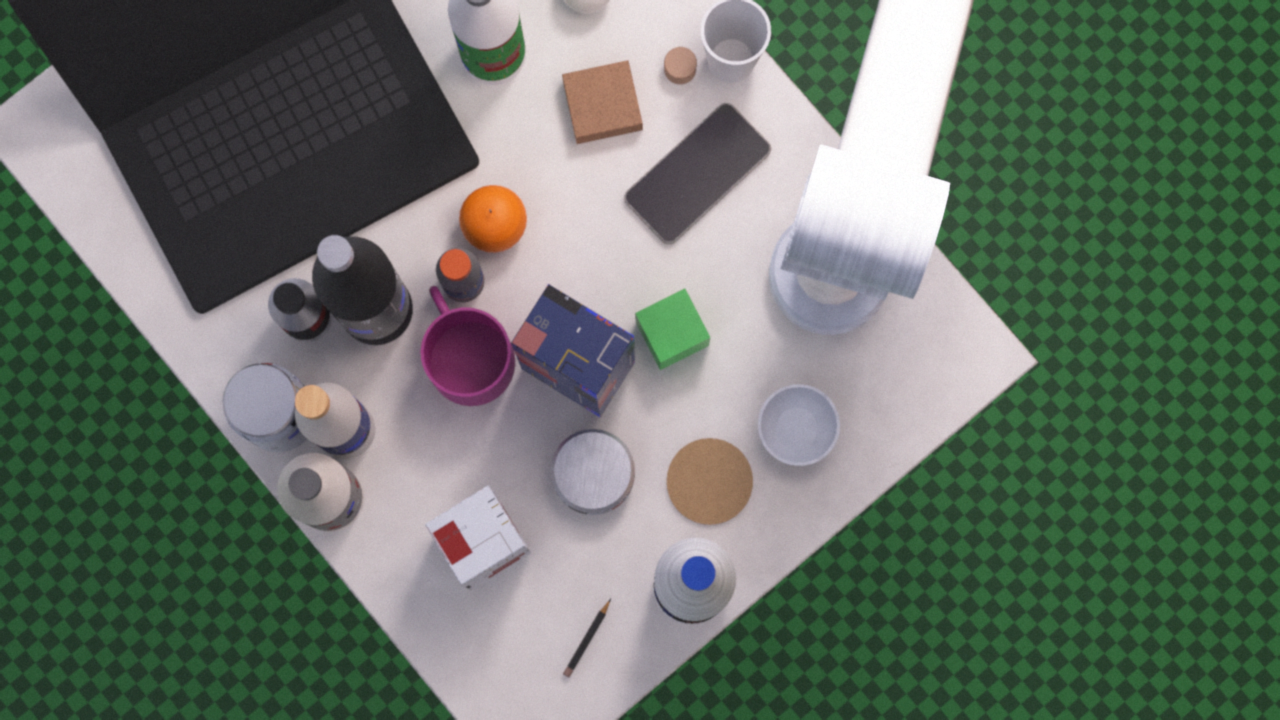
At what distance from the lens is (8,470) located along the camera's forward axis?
117.90 inches

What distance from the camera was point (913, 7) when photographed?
1.68 meters

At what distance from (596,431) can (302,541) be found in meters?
0.96

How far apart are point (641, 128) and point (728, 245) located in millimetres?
152

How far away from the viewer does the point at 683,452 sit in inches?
85.28

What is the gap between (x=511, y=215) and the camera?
2.15 metres

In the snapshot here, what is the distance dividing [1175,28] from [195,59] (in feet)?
5.04

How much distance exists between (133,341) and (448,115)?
0.99m

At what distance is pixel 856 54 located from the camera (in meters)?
3.08

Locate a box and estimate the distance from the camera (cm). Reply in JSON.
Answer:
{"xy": [602, 102], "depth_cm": 219.5}

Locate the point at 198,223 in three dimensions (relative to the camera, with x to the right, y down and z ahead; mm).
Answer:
(-457, -141, 2194)

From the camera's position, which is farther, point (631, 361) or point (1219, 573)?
point (1219, 573)

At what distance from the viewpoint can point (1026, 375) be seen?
301.2 centimetres

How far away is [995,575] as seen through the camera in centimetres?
297.0

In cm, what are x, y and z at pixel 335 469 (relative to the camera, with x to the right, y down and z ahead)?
(-29.3, 10.5, 204.0)

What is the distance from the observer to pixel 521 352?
6.667 feet

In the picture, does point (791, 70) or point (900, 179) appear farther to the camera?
point (791, 70)

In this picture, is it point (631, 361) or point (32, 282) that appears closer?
point (631, 361)
